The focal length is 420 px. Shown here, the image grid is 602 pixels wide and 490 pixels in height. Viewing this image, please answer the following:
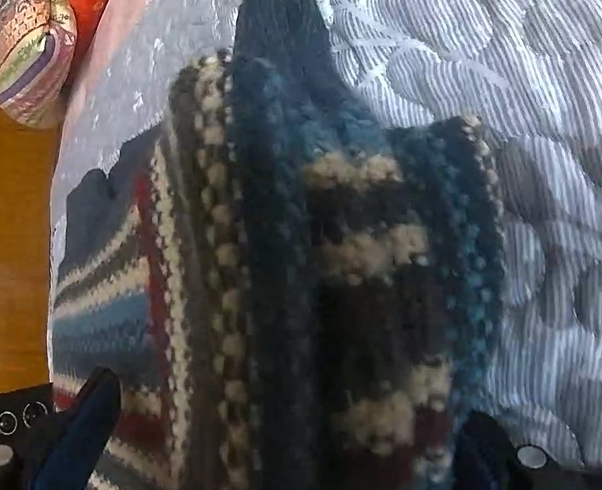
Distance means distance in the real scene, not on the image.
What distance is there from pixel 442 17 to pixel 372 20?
0.090 feet

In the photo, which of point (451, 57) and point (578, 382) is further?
point (451, 57)

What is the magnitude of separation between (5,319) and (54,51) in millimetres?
1680

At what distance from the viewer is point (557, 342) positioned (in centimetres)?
7.1

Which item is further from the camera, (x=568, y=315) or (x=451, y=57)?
(x=451, y=57)

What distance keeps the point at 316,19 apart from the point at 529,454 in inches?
5.77

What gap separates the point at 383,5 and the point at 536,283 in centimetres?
9.2

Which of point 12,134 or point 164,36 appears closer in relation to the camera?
point 164,36

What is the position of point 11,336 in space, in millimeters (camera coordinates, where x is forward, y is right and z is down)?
(1638, -1422, 442)

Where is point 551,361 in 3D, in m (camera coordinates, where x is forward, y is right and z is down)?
(0.072, 0.052, 0.023)

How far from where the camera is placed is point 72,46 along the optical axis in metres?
0.55

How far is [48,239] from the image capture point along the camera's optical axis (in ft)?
6.03

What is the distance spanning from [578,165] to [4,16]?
2.414 feet

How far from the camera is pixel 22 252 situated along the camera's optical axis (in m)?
1.74

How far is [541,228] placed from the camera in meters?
0.08

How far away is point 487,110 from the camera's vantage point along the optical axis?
0.283 ft

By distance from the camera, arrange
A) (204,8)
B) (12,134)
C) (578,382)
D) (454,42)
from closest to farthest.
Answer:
(578,382)
(454,42)
(204,8)
(12,134)

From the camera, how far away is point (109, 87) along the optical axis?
1.411 feet

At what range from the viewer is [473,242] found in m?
0.07

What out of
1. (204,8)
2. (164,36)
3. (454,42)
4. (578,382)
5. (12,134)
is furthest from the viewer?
(12,134)

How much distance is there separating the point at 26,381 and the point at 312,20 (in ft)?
7.14

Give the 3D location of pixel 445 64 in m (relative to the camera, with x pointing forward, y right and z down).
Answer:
(0.096, 0.038, -0.047)

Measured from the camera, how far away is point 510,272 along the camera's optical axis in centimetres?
8.1
